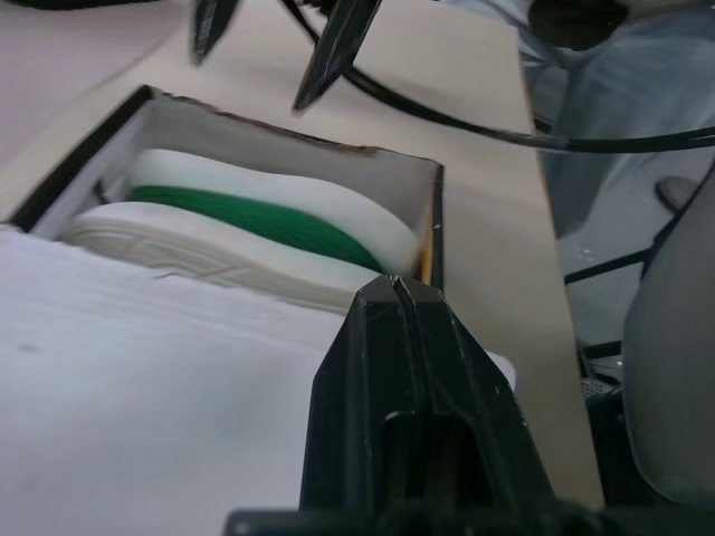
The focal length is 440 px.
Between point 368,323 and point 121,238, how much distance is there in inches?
5.77

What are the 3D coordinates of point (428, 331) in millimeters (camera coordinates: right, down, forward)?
(11, 10, 69)

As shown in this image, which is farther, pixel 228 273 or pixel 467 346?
pixel 228 273

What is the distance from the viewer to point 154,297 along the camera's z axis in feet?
0.51

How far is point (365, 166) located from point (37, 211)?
0.16 metres

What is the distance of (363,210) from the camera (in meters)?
0.22

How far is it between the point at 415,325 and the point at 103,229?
0.514 feet

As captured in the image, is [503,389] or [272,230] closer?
[503,389]

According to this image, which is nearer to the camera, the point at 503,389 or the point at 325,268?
the point at 503,389

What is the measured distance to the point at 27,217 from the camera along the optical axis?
16.6 centimetres

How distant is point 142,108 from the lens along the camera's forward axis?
229 mm

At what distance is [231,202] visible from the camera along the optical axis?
0.23m

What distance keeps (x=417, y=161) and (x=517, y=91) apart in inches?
12.08

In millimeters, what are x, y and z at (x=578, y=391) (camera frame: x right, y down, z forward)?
(134, 74, 265)

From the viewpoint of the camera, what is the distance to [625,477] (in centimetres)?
27.0

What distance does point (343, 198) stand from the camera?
22.5cm

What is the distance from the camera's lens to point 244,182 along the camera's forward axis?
0.751ft

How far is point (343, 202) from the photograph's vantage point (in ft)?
0.74

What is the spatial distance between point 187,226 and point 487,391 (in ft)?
0.52

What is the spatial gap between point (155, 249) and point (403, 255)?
0.12 metres

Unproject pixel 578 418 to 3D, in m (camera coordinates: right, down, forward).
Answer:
(0.129, 0.087, 0.254)
